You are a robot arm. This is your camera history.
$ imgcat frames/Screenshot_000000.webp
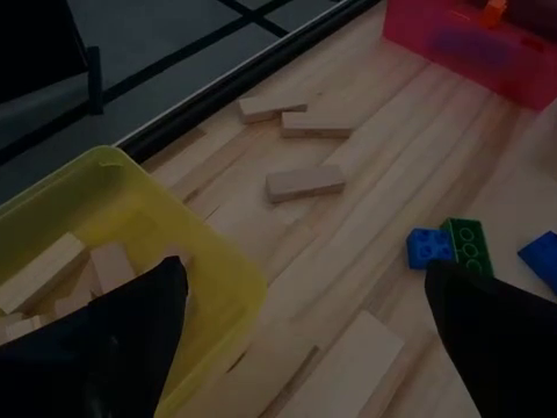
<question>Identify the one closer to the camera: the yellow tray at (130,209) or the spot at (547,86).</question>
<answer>yellow tray at (130,209)</answer>
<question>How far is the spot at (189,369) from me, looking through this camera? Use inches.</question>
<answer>10.9</answer>
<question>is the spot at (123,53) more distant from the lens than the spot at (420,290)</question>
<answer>Yep.</answer>
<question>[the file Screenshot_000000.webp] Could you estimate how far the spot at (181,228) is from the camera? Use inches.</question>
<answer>12.3</answer>
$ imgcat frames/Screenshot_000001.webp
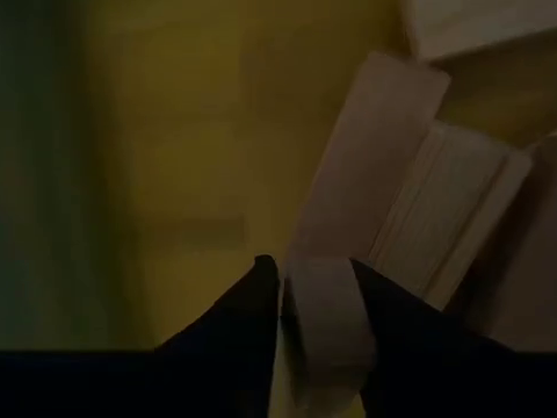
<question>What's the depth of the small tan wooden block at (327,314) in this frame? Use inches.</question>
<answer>3.1</answer>
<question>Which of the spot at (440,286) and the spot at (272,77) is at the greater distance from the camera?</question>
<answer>spot at (272,77)</answer>
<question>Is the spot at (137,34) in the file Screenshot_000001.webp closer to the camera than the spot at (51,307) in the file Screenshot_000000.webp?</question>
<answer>Yep.</answer>
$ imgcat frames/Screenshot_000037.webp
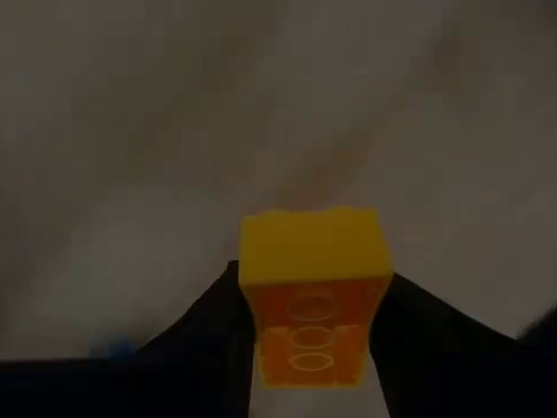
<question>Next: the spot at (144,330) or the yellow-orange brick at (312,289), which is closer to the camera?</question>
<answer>yellow-orange brick at (312,289)</answer>
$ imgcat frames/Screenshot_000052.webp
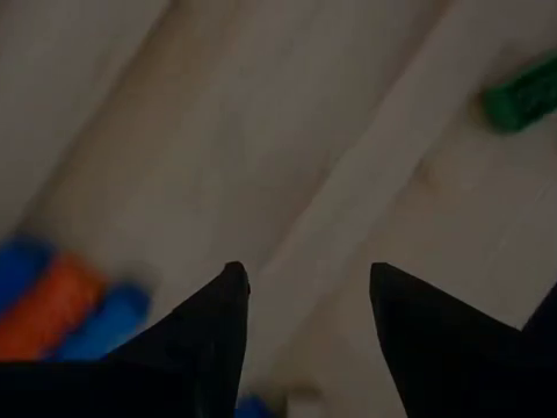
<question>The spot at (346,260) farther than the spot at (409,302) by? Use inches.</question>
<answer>7.0</answer>
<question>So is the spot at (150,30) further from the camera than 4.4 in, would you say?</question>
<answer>Yep.</answer>
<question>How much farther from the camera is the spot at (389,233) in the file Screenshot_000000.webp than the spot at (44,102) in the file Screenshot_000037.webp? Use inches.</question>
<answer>8.4</answer>
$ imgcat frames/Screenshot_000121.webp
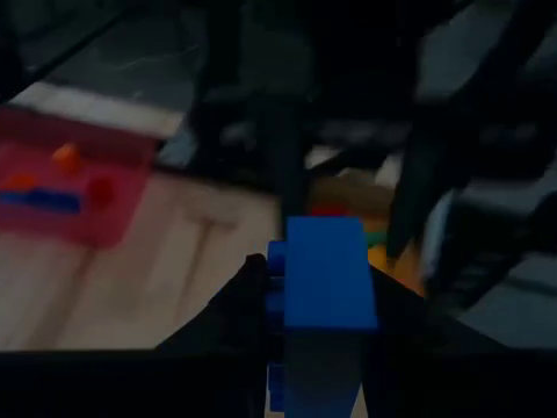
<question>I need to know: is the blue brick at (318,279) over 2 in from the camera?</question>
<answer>Yep.</answer>
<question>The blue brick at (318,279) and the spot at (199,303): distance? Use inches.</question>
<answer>16.5</answer>
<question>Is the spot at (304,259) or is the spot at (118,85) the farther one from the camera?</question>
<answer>spot at (118,85)</answer>
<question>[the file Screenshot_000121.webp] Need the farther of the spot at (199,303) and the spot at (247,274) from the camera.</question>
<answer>spot at (199,303)</answer>
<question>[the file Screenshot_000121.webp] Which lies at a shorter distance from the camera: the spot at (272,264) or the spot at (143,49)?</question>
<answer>spot at (272,264)</answer>
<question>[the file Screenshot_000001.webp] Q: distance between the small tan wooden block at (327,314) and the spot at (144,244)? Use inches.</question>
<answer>3.6</answer>
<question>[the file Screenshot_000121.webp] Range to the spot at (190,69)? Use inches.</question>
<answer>110.3</answer>
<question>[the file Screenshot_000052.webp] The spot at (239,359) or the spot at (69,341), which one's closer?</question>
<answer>spot at (239,359)</answer>
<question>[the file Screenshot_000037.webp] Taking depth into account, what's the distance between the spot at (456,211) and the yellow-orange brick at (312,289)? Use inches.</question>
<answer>4.9</answer>
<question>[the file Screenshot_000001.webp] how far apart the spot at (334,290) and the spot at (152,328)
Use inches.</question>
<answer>3.8</answer>
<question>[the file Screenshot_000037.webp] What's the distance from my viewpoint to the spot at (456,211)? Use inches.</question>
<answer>6.9</answer>
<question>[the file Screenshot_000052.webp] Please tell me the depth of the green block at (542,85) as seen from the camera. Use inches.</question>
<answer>9.3</answer>
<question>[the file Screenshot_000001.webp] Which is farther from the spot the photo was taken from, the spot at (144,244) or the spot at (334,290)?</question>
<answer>spot at (144,244)</answer>
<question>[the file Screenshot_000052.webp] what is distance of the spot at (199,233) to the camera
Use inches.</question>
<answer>9.4</answer>
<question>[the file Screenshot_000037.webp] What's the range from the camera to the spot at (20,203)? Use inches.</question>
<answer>6.1</answer>
